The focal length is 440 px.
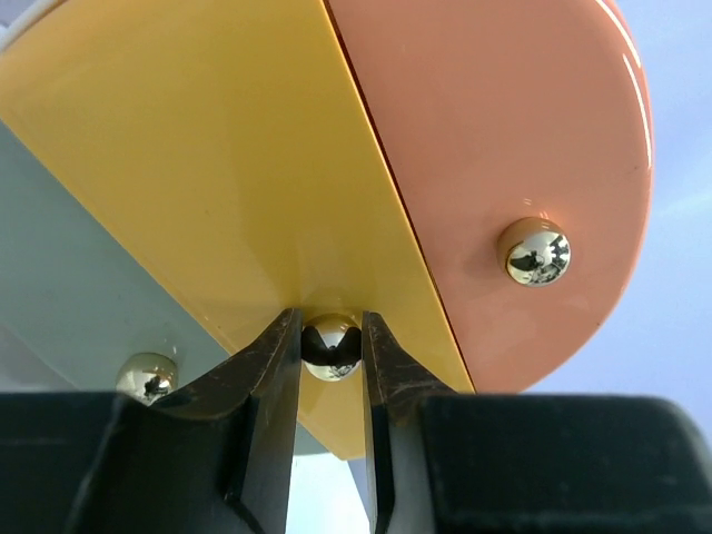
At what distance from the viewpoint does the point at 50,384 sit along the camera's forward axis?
0.620 ft

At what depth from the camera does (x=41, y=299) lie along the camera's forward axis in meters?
0.164

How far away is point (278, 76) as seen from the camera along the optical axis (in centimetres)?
10.2

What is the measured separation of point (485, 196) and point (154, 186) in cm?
9.7

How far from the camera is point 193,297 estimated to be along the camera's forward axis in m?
0.141

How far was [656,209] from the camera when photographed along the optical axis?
19.58 inches

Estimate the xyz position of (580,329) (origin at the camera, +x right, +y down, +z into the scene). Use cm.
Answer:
(9.3, 2.3, 17.3)

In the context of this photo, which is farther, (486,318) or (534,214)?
(486,318)

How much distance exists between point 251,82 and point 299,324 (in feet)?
0.223

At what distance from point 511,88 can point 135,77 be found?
9.6 centimetres

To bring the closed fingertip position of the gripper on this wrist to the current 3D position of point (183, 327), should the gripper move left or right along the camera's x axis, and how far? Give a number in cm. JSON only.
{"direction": "left", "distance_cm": 5.8}

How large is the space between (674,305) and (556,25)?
1.694 feet

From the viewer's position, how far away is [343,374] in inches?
5.82

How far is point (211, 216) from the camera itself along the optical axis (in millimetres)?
123

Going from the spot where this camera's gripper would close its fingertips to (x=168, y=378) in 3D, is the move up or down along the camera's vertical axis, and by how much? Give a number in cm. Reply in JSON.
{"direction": "down", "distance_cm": 2.6}

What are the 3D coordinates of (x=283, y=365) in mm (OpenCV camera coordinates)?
(-15, 22, 102)

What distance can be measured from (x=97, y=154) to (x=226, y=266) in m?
0.045

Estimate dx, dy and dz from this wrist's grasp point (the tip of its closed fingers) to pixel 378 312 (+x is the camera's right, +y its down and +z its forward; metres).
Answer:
(0.016, -0.003, 0.001)

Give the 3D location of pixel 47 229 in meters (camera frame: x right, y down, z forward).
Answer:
(-0.103, -0.014, 0.148)

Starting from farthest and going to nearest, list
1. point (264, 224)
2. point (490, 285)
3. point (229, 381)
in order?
1. point (490, 285)
2. point (264, 224)
3. point (229, 381)

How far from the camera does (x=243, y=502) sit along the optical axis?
0.069 metres

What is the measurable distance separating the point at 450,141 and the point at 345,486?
438 millimetres

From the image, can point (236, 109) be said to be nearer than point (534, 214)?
Yes

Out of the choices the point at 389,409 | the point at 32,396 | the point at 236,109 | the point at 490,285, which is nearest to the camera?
the point at 32,396

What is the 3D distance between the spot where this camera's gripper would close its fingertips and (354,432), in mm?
82

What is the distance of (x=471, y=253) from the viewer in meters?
0.148

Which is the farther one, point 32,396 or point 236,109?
point 236,109
